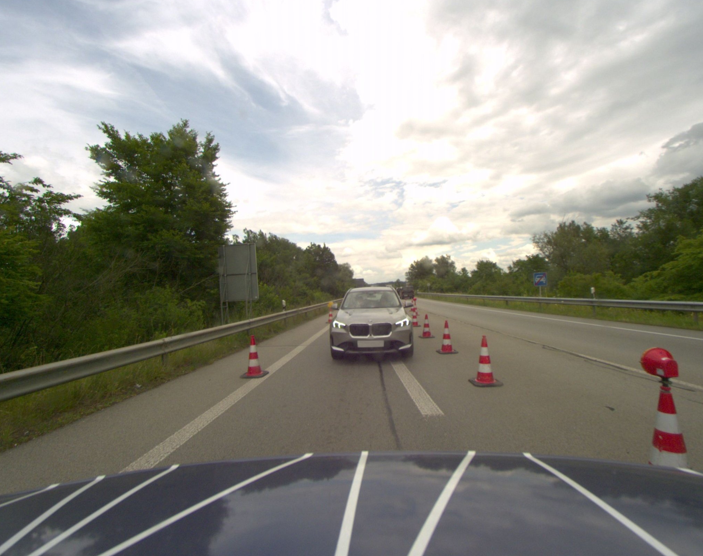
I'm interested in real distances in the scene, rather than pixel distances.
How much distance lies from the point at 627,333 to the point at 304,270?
41754 millimetres

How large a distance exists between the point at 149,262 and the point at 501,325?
14.1 metres

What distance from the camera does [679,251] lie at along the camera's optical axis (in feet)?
43.7

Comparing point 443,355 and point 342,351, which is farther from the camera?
point 443,355

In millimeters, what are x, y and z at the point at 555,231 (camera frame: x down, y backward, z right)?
(-6246, -42171, 27677)

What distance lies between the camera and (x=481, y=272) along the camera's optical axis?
197 feet

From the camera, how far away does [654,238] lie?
4700 centimetres

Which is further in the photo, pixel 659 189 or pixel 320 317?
pixel 659 189

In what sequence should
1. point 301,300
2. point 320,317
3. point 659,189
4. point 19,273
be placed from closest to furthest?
1. point 19,273
2. point 320,317
3. point 301,300
4. point 659,189

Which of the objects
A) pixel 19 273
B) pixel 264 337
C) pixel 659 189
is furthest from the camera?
pixel 659 189

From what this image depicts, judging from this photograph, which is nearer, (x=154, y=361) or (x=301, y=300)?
(x=154, y=361)

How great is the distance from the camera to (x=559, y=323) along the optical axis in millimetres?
12242

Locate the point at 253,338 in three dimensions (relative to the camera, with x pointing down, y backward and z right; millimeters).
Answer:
(2009, -10411, -3215)

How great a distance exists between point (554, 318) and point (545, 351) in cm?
784

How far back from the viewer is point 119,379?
18.2 feet

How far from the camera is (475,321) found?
571 inches

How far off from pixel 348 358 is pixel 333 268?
41.8 metres

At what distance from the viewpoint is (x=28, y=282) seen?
5.91 m

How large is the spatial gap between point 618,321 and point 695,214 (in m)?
67.2

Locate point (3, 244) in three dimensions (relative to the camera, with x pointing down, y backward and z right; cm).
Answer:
(-55, -565, -588)

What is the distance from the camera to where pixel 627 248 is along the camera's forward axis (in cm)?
5235

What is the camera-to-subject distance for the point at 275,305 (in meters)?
19.0

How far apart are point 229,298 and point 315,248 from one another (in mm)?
34075
